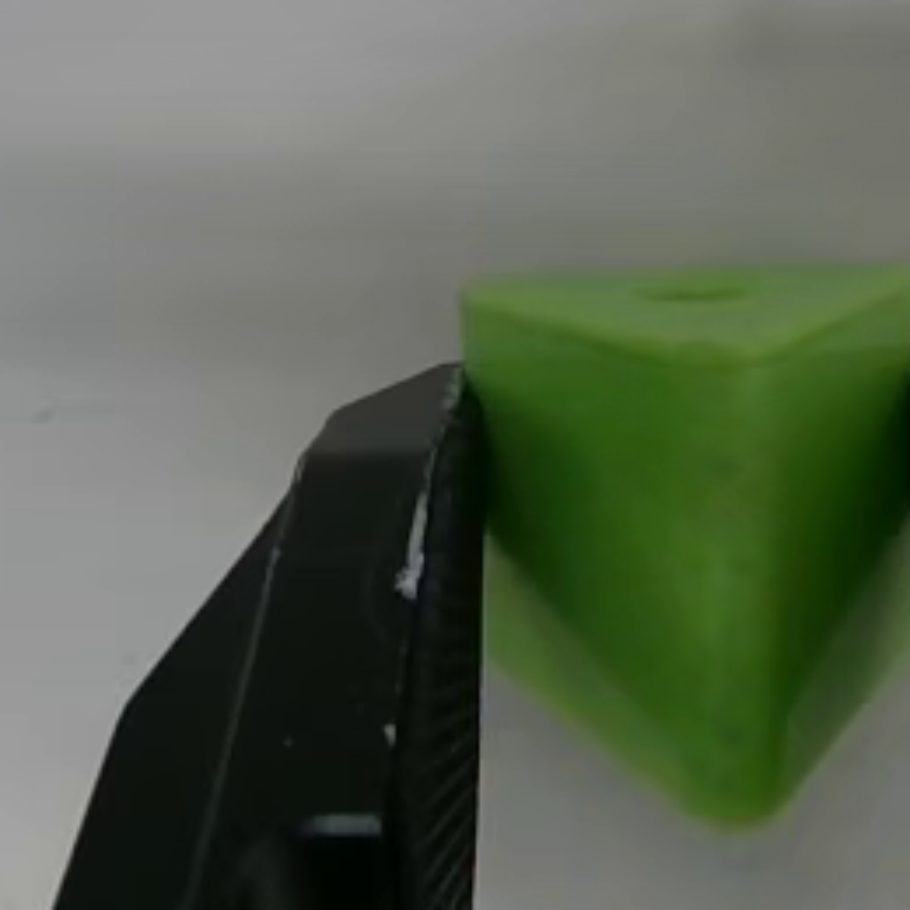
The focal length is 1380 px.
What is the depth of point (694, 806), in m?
0.085
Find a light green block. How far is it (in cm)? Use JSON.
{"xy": [694, 491], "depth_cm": 7.9}
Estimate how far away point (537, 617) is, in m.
0.092
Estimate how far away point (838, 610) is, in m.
0.088
